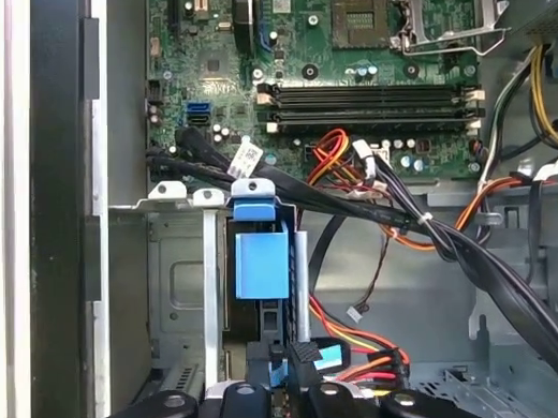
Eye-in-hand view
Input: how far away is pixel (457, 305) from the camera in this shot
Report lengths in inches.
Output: 13.2 in
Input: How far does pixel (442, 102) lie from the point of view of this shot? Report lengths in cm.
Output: 31.0 cm
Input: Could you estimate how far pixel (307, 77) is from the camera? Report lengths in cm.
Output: 31.4 cm
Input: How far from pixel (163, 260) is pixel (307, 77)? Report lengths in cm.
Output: 17.5 cm
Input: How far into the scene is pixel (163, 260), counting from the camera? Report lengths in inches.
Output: 12.6 in
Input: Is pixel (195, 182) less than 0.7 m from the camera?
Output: yep
